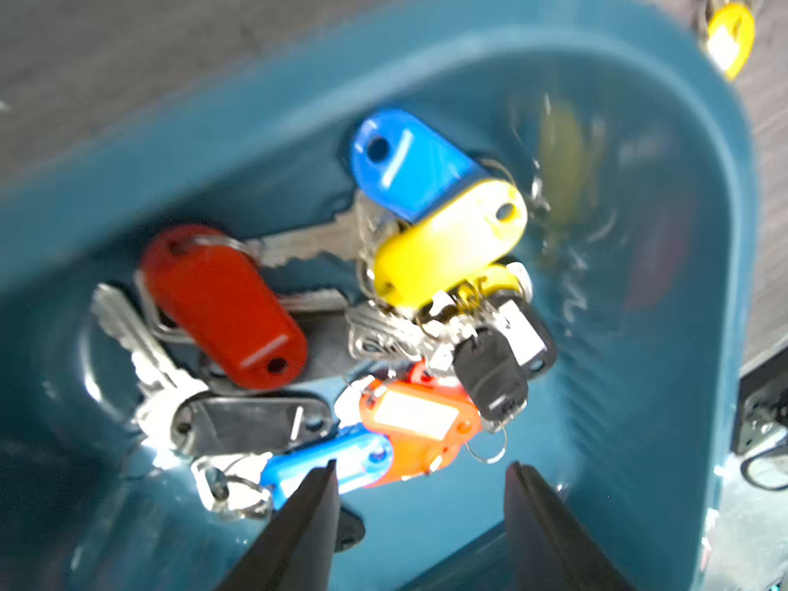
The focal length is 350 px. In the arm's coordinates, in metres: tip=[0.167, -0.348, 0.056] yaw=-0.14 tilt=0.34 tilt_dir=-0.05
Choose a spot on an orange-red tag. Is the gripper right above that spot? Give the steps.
Orange-red tag: at (420, 417)
Where the gripper would land: (381, 403)
Gap right in the image ≈ 0.015 m
Gap up in the image ≈ -0.010 m
Image right, in the arm's axes = (cos(yaw), sin(yaw)) = (cos(-0.14), sin(-0.14)) = (0.990, -0.140)
Image up, in the arm's axes = (-sin(yaw), cos(yaw)) = (0.140, 0.990)
Move = gap right × image right + gap up × image up = 0.015 × (0.990, -0.140) + (-0.010) × (0.140, 0.990) = (0.013, -0.012) m
New position = tip + move = (0.167, -0.348) + (0.013, -0.012) = (0.180, -0.360) m
Length of the move = √(0.013² + (-0.012)²) = 0.018 m
Lined up (within 0.02 m)? 0.018 < 0.02, so yes
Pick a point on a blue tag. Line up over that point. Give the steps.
Blue tag: at (356, 455)
Where the gripper would land: (381, 403)
Gap right in the image ≈ -0.011 m
Gap up in the image ≈ -0.022 m
Image right, in the arm's axes = (cos(yaw), sin(yaw)) = (cos(-0.14), sin(-0.14)) = (0.990, -0.140)
Image up, in the arm's axes = (-sin(yaw), cos(yaw)) = (0.140, 0.990)
Move = gap right × image right + gap up × image up = -0.011 × (0.990, -0.140) + (-0.022) × (0.140, 0.990) = (-0.014, -0.020) m
New position = tip + move = (0.167, -0.348) + (-0.014, -0.020) = (0.153, -0.368) m
Length of the move = √((-0.014)² + (-0.020)²) = 0.024 m
Already lined up (within 0.02 m)? 0.024 ≥ 0.02, so no
